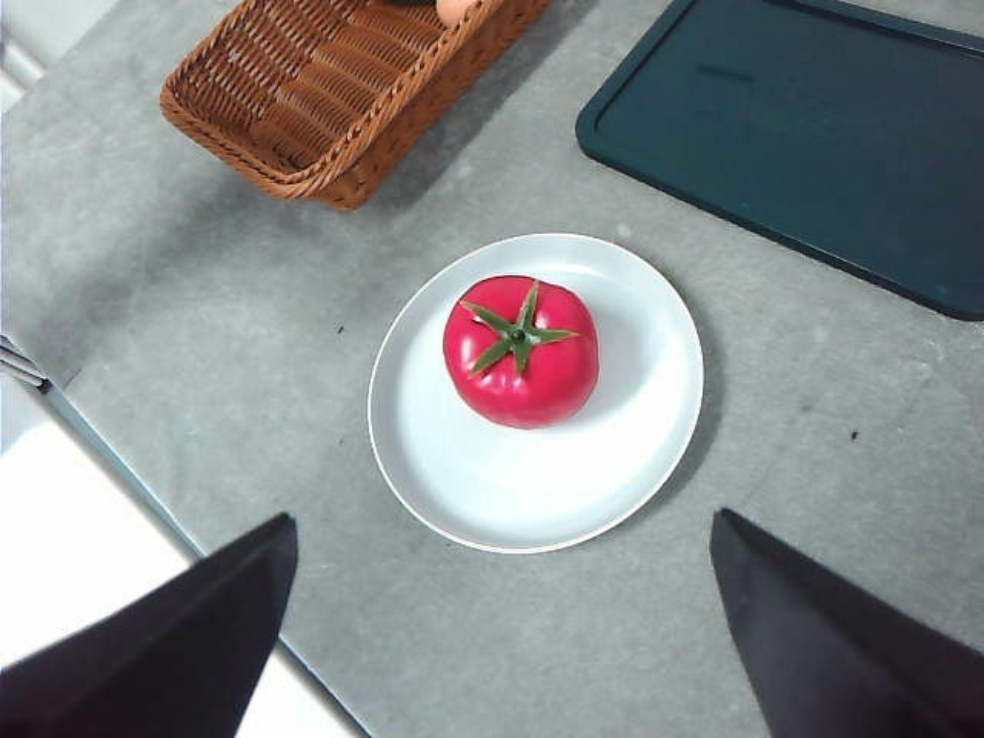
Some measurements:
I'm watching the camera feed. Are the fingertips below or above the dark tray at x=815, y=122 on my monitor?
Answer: The fingertips appear below the dark tray at x=815, y=122 in the camera image.
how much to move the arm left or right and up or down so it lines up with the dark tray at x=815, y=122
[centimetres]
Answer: That's 18.0 cm right and 5.8 cm up.
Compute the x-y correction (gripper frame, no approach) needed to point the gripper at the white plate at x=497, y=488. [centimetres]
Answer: Move 0.4 cm left and 12.2 cm down.
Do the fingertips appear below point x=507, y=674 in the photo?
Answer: No.
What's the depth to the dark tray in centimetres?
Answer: 40.4 cm, roughly.
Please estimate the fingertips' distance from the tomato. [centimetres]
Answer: Roughly 21.3 cm.
